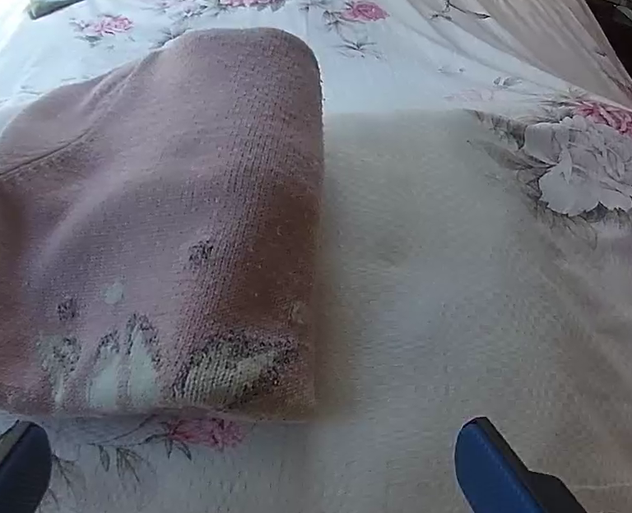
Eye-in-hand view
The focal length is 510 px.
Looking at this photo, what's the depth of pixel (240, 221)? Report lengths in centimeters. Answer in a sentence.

From the viewpoint of this photo, pixel (240, 221) is 23.1 cm away.

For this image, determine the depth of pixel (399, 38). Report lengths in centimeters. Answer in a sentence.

Pixel (399, 38) lies at roughly 84.6 cm from the camera.

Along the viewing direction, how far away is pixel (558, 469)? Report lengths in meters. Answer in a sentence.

Looking through the camera, pixel (558, 469) is about 0.221 m away.

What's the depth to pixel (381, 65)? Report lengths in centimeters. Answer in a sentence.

Pixel (381, 65) appears at a camera distance of 77.5 cm.

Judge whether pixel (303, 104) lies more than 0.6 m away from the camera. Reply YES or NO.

NO

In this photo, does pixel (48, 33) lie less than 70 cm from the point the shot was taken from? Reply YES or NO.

NO

